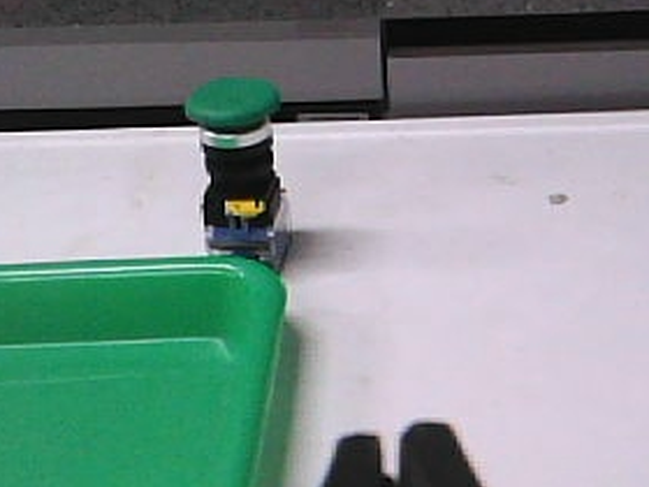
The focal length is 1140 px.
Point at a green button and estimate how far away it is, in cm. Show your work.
Position in the image: (232, 103)
Endpoints: (186, 103), (279, 103)
Size in pixels = 279 - 186 = 93 px
Physical size ≈ 3.6 cm
Depth = focal length × physical size / size in pixels = 1140 × 3.6 / 93 = 44.1 cm
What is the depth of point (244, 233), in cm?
46.5
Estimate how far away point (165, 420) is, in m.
0.400
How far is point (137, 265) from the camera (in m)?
0.441
